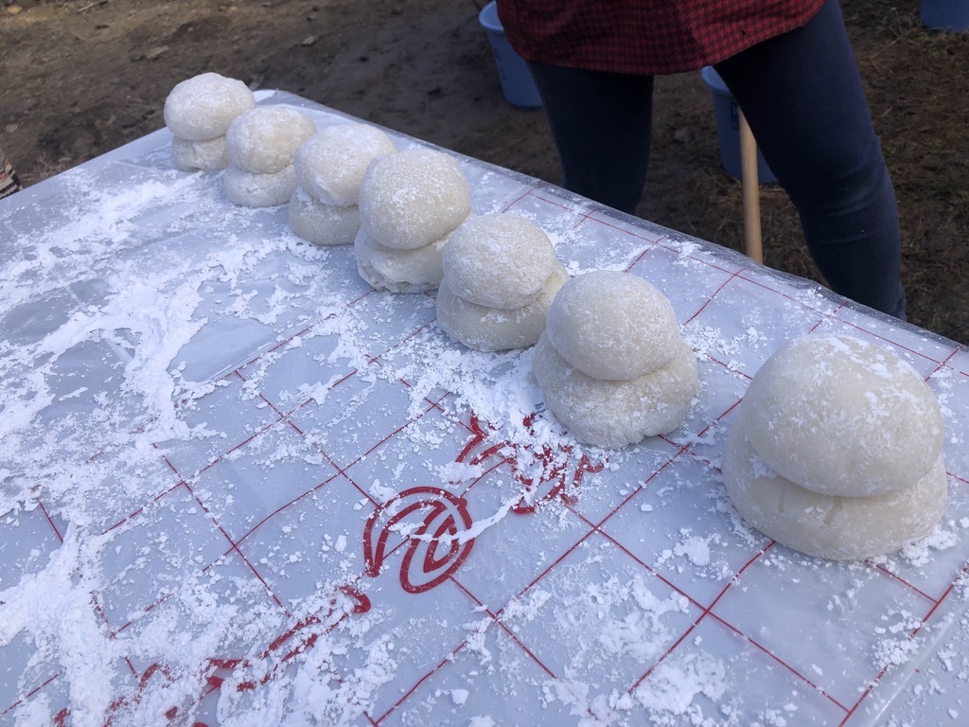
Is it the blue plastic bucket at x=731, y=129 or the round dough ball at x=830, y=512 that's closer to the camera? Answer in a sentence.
Out of the blue plastic bucket at x=731, y=129 and the round dough ball at x=830, y=512, closest to the camera is the round dough ball.
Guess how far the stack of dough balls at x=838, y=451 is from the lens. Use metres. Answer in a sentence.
In this image, the depth of the stack of dough balls at x=838, y=451 is roughly 0.625 m.
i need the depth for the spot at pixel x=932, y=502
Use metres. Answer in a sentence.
The camera is separated from the spot at pixel x=932, y=502 by 0.651 m.
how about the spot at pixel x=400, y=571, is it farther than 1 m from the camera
Nope.
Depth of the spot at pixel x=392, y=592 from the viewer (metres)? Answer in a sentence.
The distance from the camera to the spot at pixel x=392, y=592 is 0.697 m.
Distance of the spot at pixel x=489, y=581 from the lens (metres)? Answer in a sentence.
The spot at pixel x=489, y=581 is at a depth of 0.692 m.
